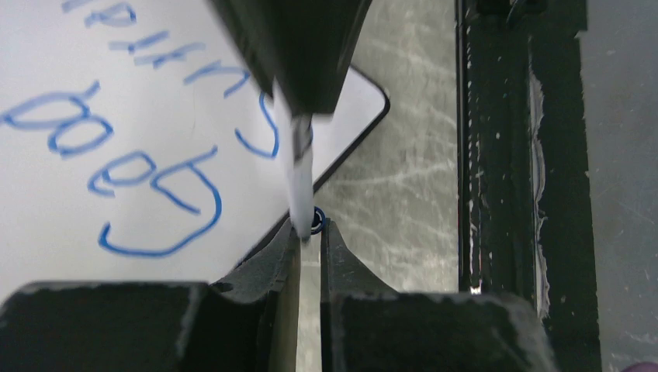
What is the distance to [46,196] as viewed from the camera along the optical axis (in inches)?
6.77

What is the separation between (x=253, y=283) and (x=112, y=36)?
9.84 inches

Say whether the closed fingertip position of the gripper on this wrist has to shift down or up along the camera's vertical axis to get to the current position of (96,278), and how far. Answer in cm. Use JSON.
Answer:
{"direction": "down", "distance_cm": 2.7}

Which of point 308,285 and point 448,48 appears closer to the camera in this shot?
point 308,285

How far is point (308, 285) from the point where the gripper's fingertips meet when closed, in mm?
187

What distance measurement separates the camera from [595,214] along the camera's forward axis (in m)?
0.318

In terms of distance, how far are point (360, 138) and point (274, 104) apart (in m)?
0.182

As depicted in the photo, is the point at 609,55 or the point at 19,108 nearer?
the point at 19,108

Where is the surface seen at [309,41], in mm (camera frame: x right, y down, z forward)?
(-4, -33, 76)

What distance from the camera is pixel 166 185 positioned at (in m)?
0.197

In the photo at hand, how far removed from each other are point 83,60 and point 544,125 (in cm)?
39.3

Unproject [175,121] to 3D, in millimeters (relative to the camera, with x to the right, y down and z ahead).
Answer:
(-101, -44, 221)

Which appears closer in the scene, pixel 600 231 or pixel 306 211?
pixel 306 211

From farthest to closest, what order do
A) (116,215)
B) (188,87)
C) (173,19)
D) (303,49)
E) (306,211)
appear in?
(173,19), (188,87), (116,215), (306,211), (303,49)

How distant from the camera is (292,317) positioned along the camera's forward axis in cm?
11.0

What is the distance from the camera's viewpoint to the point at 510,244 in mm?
318

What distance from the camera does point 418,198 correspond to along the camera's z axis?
0.328 m

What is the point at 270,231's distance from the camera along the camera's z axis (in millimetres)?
204

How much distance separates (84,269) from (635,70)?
0.488 metres

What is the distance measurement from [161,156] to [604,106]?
1.325 ft

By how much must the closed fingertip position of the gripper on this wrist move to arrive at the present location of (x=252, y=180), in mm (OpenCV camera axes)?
(-43, -22, 69)

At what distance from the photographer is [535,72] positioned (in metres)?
0.336

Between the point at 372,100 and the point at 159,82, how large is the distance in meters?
0.172

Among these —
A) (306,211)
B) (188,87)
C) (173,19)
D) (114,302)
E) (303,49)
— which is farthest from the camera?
(173,19)

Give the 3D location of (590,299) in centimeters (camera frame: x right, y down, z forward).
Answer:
(24.6, 10.4, 30.9)

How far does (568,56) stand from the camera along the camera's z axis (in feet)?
1.105

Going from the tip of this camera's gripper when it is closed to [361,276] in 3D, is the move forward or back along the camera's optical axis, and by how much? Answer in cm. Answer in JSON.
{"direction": "back", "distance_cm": 6.3}
